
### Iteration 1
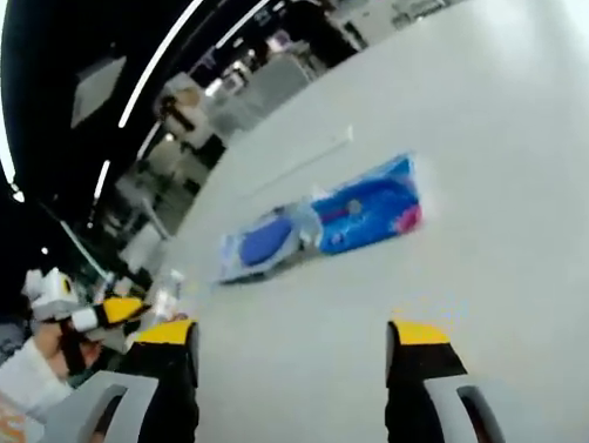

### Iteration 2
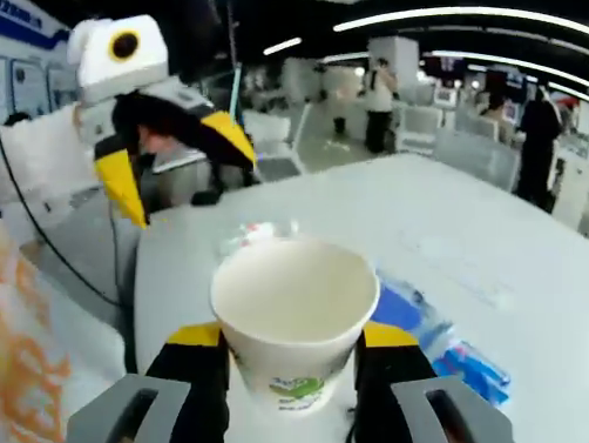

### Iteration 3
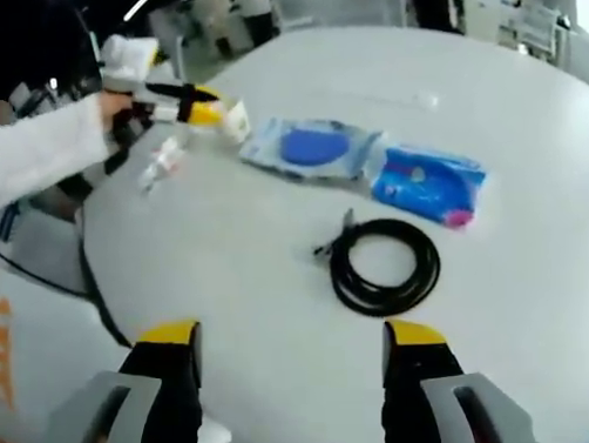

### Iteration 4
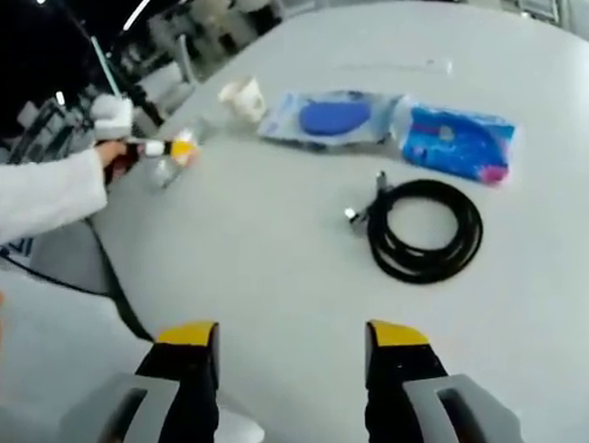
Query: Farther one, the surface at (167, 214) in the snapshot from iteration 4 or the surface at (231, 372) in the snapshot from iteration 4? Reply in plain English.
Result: The farther one is the surface at (167, 214) in the snapshot from iteration 4.
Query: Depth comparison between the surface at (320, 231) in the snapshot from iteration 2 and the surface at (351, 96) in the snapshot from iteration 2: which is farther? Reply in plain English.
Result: The surface at (351, 96) in the snapshot from iteration 2 is the more distant one.
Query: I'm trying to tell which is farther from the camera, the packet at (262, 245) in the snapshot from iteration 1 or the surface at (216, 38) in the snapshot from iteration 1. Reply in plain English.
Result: The surface at (216, 38) in the snapshot from iteration 1.
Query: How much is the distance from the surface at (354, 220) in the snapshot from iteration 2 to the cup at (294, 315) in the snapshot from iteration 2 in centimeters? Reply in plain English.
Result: About 55 cm.
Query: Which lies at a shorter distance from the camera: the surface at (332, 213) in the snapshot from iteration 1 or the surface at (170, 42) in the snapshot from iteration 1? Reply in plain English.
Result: It looks like the surface at (332, 213) in the snapshot from iteration 1 is nearer.
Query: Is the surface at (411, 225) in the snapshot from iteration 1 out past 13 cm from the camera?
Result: Yes
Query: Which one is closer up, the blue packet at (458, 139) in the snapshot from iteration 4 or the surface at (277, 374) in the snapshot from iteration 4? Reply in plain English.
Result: The surface at (277, 374) in the snapshot from iteration 4.
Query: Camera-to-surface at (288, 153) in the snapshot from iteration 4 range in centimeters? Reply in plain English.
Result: It's about 34 cm away.
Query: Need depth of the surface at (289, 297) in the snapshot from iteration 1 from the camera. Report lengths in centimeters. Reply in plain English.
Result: The camera is 29 cm from the surface at (289, 297) in the snapshot from iteration 1.
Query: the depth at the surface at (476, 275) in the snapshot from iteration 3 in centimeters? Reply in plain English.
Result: The camera is 20 cm from the surface at (476, 275) in the snapshot from iteration 3.
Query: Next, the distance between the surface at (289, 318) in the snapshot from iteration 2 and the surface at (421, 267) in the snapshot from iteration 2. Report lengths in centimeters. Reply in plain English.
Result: Looks like 45 cm.
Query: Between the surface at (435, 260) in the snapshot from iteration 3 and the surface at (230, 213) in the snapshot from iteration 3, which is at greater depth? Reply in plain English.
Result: The surface at (230, 213) in the snapshot from iteration 3 is the farther one.
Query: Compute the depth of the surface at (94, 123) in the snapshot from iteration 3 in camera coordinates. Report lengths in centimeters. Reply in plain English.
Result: Somewhere near 24 cm.
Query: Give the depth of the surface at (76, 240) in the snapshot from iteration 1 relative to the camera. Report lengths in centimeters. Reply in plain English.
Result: Estimated at 56 cm.
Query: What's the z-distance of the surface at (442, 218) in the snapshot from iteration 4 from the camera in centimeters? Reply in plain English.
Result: Maybe 21 cm.
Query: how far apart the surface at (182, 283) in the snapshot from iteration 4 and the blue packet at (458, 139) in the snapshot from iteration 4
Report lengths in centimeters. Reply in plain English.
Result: 37 cm
